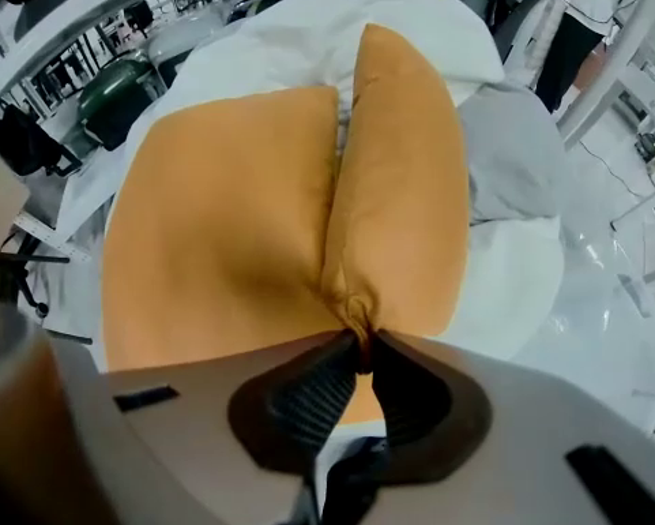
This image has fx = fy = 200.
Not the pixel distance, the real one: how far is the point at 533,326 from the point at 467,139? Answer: ~12.6 inches
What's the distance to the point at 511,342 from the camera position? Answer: ~8.9 inches
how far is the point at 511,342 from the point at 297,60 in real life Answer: ~24.1 inches
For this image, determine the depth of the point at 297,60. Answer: ~11.2 inches
